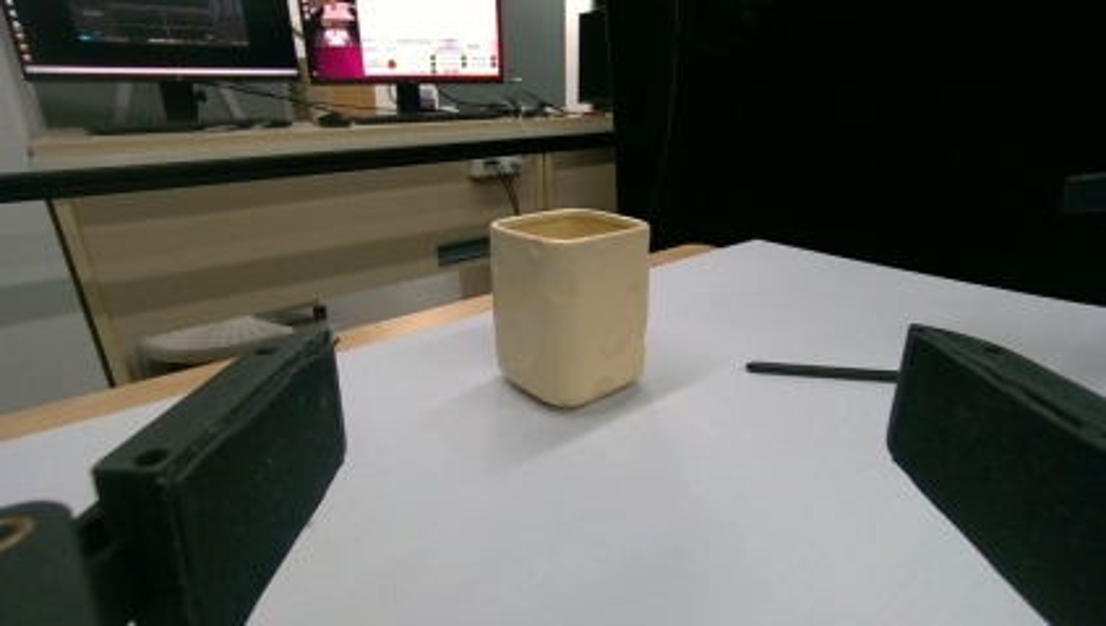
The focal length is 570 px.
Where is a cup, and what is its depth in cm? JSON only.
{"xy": [569, 254], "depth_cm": 31.3}
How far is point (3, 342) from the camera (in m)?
1.099
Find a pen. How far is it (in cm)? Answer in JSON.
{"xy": [757, 366], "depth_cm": 40.0}
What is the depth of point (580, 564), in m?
0.239
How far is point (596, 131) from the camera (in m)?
1.515
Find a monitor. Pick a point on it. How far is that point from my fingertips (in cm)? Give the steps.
Where the fingertips would meet: pixel (602, 350), depth ≈ 11.4 cm
Monitor: pixel (379, 43), depth ≈ 169.8 cm
Ahead = object depth − fingertip depth = 169.8 − 11.4 = 158.4 cm
Right of the fingertips ≈ -53.6 cm
Down from the fingertips ≈ -82.2 cm
Distance = √(ahead² + right² + down²) = √(158.4² + (-53.6)² + (-82.2)²) = 186.3 cm
